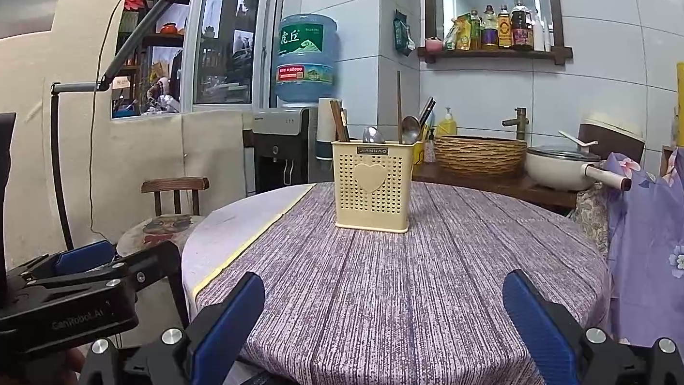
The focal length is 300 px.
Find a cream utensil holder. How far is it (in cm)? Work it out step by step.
Position in the image: (372, 176)
Edges: (334, 182), (410, 188)
Size in pixels = √((410 - 334)² + (188 - 182)²) = 76 px
True size ≈ 13.4 cm
Distance from the camera = focal length · true size / size in pixels = 300 · 13.4 / 76 = 52.9 cm
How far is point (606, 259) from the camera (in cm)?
69.9
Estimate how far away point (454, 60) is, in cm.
139.6
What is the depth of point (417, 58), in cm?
146.4
